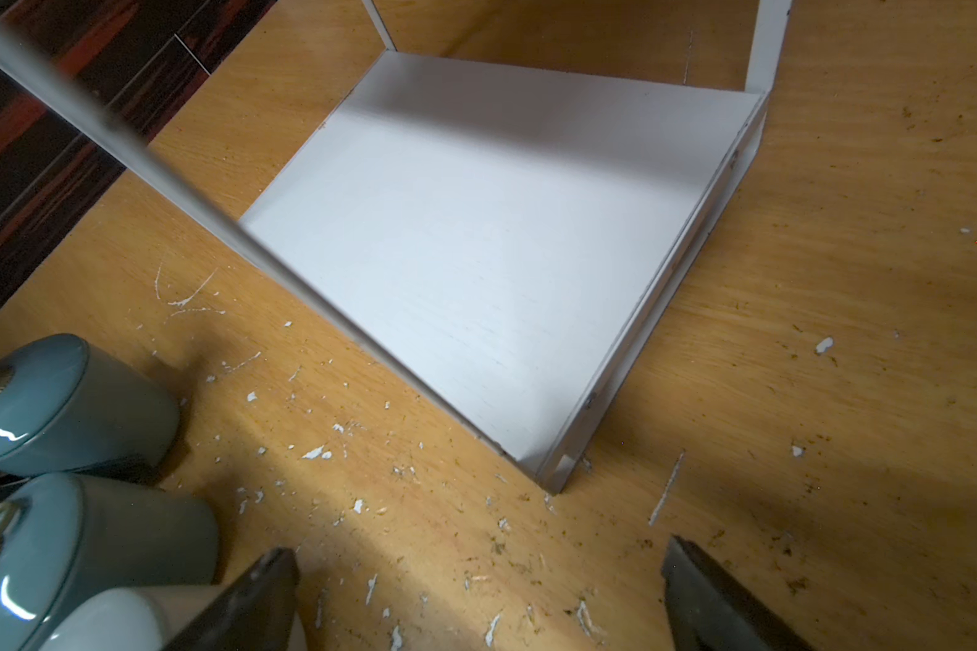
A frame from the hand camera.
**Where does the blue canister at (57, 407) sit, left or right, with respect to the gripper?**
Left!

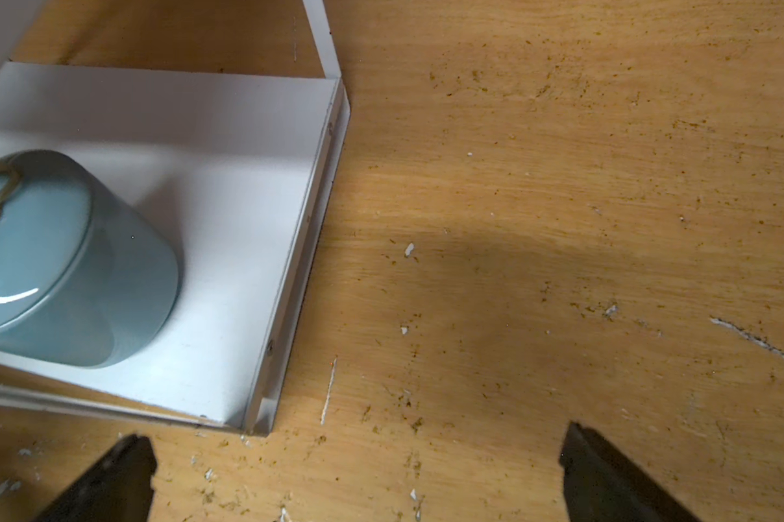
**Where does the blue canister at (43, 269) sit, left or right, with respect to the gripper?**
Left!

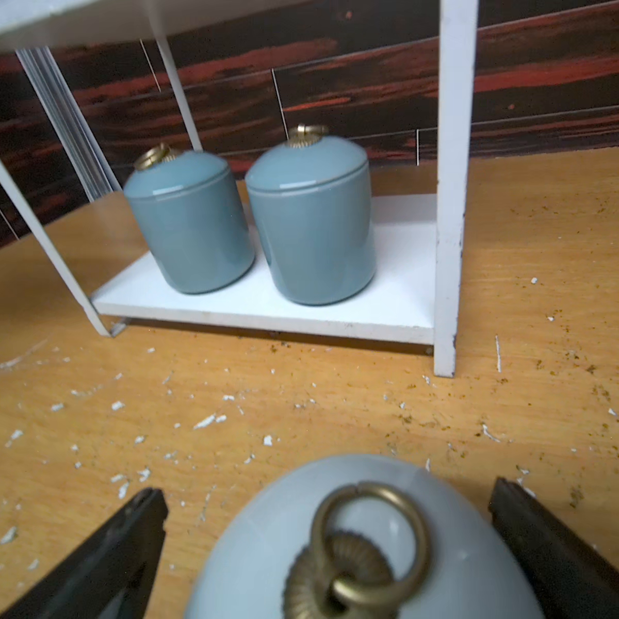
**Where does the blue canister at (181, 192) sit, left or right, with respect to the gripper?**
Left!

